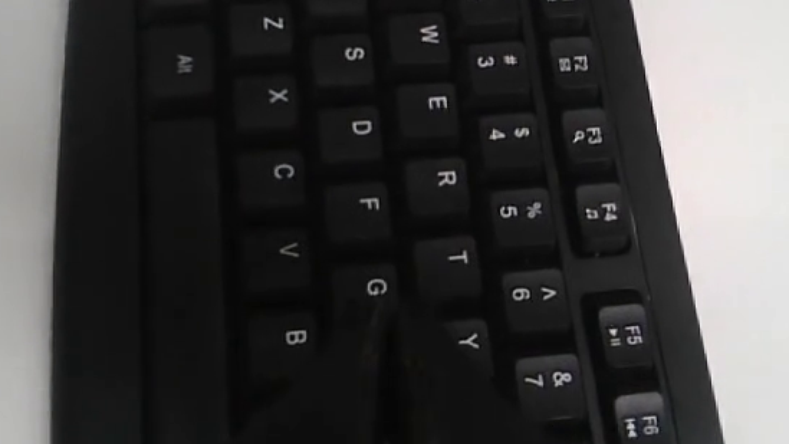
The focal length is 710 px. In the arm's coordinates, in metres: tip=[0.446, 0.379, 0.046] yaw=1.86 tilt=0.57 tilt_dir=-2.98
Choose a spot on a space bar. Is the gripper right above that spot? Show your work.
Space bar: at (184, 286)
Going straight down, the gripper lands at: (370, 374)
Gap right in the image ~ -0.040 m
Gap up in the image ~ 0.018 m
Image right, in the arm's axes = (cos(yaw), sin(yaw)) = (cos(1.86), sin(1.86)) = (-0.285, 0.958)
Image up, in the arm's axes = (-sin(yaw), cos(yaw)) = (-0.958, -0.285)
Move = gap right * image right + gap up * image up = -0.040 * (-0.285, 0.958) + 0.018 * (-0.958, -0.285) = (-0.006, -0.043) m
Target = tip + move = (0.446, 0.379) + (-0.006, -0.043) = (0.440, 0.336) m
Distance to move = sqrt((-0.006)**2 + (-0.043)**2) = 0.043 m
Lined up (within 0.02 m)? 0.043 >= 0.02, so no
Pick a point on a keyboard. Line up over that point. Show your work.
Keyboard: at (354, 85)
Going straight down, the gripper lands at: (370, 374)
Gap right in the image ~ -0.004 m
Gap up in the image ~ 0.067 m
Image right, in the arm's axes = (cos(yaw), sin(yaw)) = (cos(1.86), sin(1.86)) = (-0.285, 0.958)
Image up, in the arm's axes = (-sin(yaw), cos(yaw)) = (-0.958, -0.285)
Move = gap right * image right + gap up * image up = -0.004 * (-0.285, 0.958) + 0.067 * (-0.958, -0.285) = (-0.063, -0.023) m
Target = tip + move = (0.446, 0.379) + (-0.063, -0.023) = (0.383, 0.356) m
Distance to move = sqrt((-0.063)**2 + (-0.023)**2) = 0.067 m
Lined up to begin with (within 0.02 m)? 0.067 >= 0.02, so no
